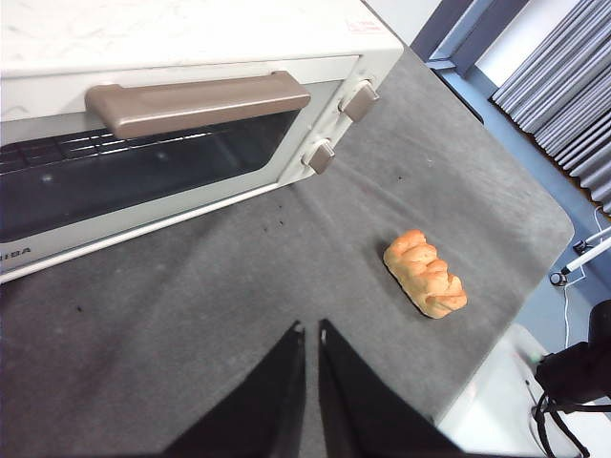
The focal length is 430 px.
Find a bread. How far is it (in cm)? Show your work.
Location: (427, 273)
Endpoints: (395, 239), (452, 312)
Apparent size = sqrt((452 - 395)^2 + (312 - 239)^2) = 93 px
Real size ≈ 10.3 cm
Depth = focal length * real size / apparent size = 430 * 10.3 / 93 = 47.6 cm
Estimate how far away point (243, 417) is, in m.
0.075
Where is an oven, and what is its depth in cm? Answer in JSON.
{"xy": [173, 106], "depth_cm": 21.5}
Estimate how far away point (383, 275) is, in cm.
51.2
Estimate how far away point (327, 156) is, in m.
0.439
